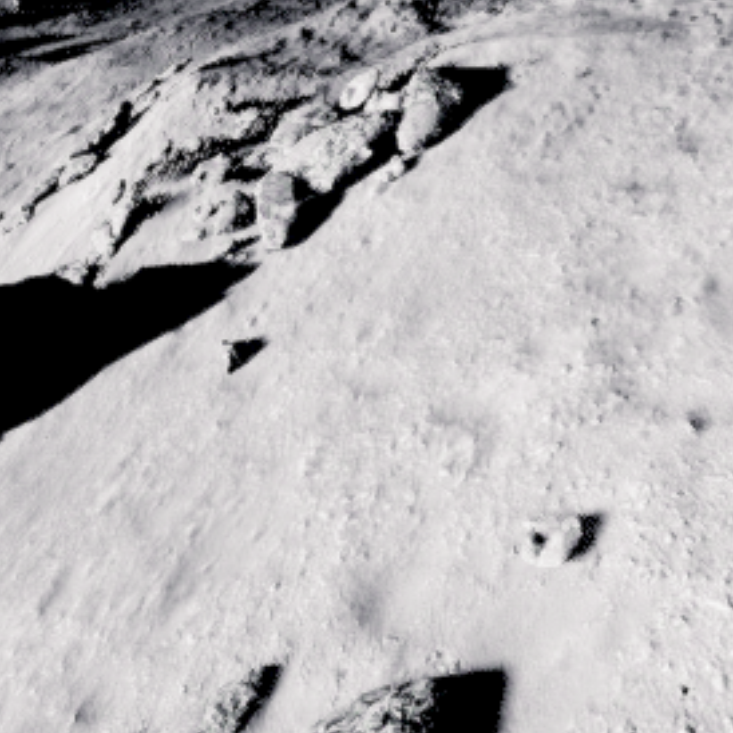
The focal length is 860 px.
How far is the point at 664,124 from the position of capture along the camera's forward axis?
11.4 metres

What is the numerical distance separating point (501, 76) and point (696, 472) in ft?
34.1

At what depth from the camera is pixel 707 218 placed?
929 centimetres

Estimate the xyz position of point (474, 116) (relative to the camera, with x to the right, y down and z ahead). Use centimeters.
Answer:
(189, -436, 1420)

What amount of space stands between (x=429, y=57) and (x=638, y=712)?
14276 mm

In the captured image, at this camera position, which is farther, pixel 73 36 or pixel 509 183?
pixel 73 36

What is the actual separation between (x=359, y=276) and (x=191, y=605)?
5423mm

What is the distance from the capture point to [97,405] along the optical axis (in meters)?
14.0

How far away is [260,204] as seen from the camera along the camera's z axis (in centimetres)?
1512

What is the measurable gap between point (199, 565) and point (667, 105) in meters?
8.73

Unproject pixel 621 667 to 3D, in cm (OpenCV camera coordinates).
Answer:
(162, 183, 563)

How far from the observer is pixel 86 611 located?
9706 mm

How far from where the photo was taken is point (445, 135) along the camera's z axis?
47.0 ft

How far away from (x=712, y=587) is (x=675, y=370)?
2361 mm

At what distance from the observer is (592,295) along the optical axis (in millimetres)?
9188

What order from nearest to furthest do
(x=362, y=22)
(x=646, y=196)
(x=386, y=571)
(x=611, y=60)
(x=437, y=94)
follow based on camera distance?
(x=386, y=571) < (x=646, y=196) < (x=611, y=60) < (x=437, y=94) < (x=362, y=22)

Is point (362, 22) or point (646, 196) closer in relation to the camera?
point (646, 196)

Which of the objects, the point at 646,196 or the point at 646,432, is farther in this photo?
the point at 646,196

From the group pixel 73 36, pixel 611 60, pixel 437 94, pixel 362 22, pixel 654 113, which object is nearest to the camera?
pixel 654 113

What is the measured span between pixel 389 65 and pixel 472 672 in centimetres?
1482

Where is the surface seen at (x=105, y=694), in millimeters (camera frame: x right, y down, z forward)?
(-2329, 2872, 8447)

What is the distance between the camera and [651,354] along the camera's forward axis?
7.88 metres

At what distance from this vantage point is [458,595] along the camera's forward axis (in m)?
6.95
